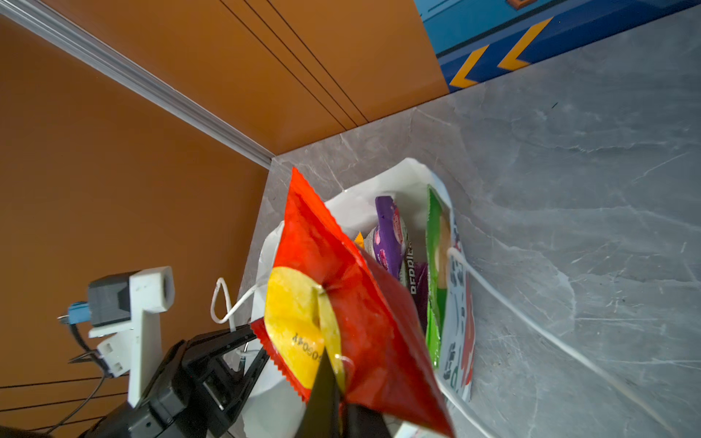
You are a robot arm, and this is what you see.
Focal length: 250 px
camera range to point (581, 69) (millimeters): 368
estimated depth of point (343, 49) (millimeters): 470
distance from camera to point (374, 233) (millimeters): 241
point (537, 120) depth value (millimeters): 382
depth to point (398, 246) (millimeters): 220
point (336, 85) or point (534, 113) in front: point (534, 113)
